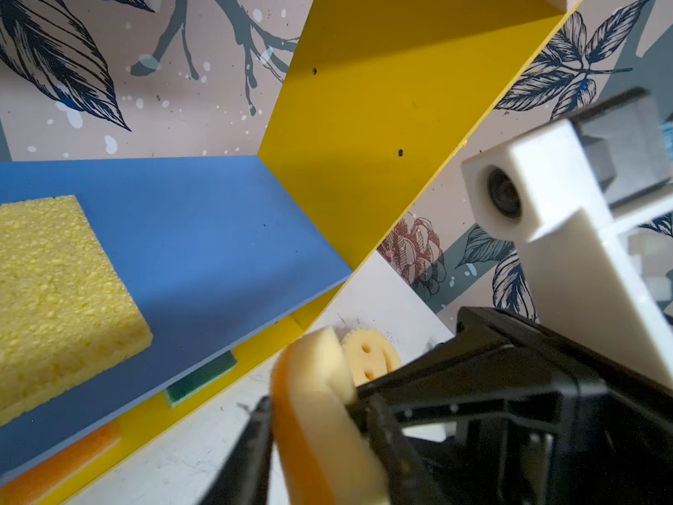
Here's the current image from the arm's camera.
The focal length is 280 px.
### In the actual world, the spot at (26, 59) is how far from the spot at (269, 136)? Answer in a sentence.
It's about 28.5 centimetres.

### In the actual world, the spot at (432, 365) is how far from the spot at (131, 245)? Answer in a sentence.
It's about 22.3 centimetres.

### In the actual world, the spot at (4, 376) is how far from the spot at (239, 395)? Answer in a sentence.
It's about 22.4 centimetres.

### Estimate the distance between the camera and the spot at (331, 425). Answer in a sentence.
I'd estimate 8.5 centimetres.

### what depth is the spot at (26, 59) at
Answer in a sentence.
I'd estimate 30.1 centimetres.

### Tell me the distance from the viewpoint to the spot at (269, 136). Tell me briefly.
Around 35.6 centimetres.

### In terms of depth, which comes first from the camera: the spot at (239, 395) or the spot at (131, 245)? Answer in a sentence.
That would be the spot at (131, 245).

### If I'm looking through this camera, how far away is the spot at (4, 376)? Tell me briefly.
12.4 centimetres or so.

